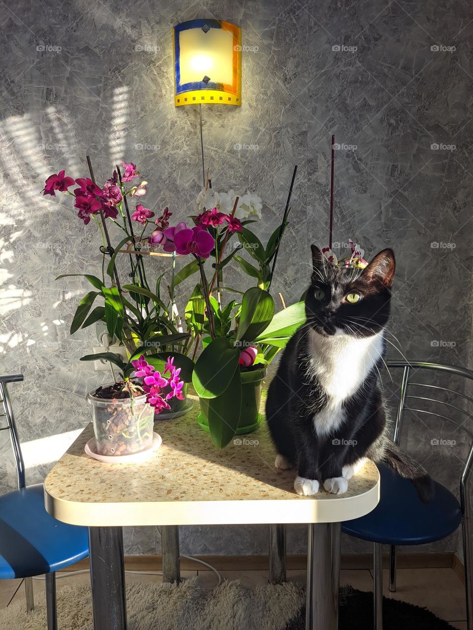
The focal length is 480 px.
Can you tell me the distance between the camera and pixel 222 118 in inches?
70.9

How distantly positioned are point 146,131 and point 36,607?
1.78 metres

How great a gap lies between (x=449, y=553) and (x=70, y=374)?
1.69 m

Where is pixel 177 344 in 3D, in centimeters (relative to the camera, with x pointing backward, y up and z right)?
(-128, -8, -16)

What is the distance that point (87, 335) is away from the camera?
74.3 inches

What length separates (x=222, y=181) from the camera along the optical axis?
1.83 m

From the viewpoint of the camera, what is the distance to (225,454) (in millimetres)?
1023

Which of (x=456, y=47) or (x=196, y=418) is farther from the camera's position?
(x=456, y=47)

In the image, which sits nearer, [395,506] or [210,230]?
[210,230]

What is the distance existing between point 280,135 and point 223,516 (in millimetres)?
1419

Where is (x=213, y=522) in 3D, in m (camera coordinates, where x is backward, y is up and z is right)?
(-0.83, -0.36, -0.04)

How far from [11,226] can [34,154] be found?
286mm

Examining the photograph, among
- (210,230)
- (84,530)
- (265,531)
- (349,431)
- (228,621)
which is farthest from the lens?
(265,531)

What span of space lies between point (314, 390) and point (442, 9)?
1.64 metres

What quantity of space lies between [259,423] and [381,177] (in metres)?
1.12

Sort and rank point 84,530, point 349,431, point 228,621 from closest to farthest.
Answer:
point 349,431 < point 84,530 < point 228,621

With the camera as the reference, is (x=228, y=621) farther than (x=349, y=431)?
Yes

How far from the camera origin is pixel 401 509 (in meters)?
1.33

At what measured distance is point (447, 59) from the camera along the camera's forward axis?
1746mm

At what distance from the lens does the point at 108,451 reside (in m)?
0.98

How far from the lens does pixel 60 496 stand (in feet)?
2.75

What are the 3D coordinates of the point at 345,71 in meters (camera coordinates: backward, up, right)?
(-1.76, 0.89, 0.40)

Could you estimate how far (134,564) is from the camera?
6.45 ft
